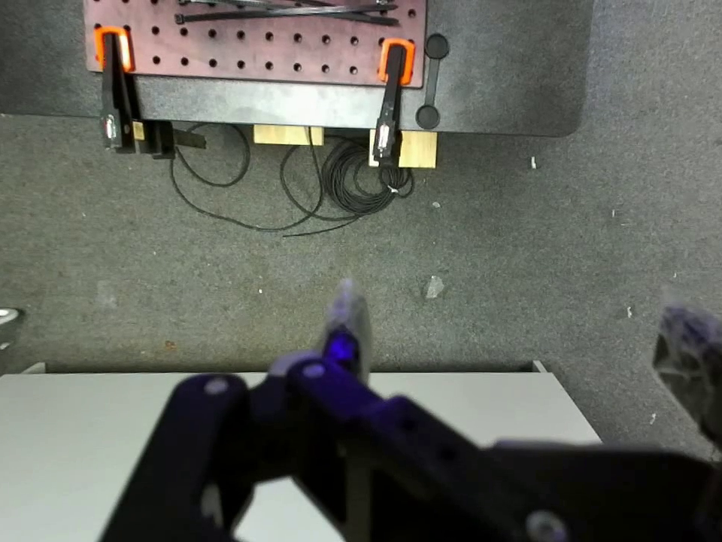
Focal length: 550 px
Q1. How much farther than point (508, 479) is point (283, 255) from the camera? Tell me briefly.
A1. 1116 mm, approximately.

Q2. Is the reddish perforated plate @ (226, 50) in front of point (378, 335), as seen from the camera? Answer yes or no.
A2. yes

Q3. Which one is more distant from the lens: point (527, 459) or point (0, 192)? Tell me briefly.
A3. The farther one is point (0, 192).

Q4. Taking depth into account, what's the distance between the reddish perforated plate @ (226, 50) and point (0, 192)? Tell me briefly.
A4. I'd say 1000 mm.

Q5. Depth estimate for point (401, 205), please. Tell me briefly.
A5. Estimated at 1150 mm.

Q6. need distance point (527, 459) to point (283, 255)
Tell me briefly.
A6. My estimate is 1118 mm.

Q7. Quick one: depth of point (614, 356)? Tell me briefly.
A7. About 1173 mm.

Q8. Any idea how far point (614, 356) is from point (508, 479)? Tell me briefly.
A8. That's roughly 1230 mm.

